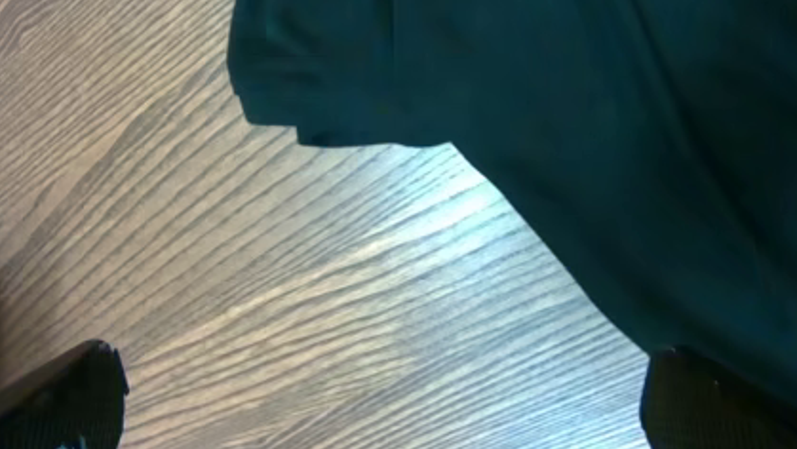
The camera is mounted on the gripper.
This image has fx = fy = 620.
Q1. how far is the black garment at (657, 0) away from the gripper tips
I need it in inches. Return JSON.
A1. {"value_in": 8.1}

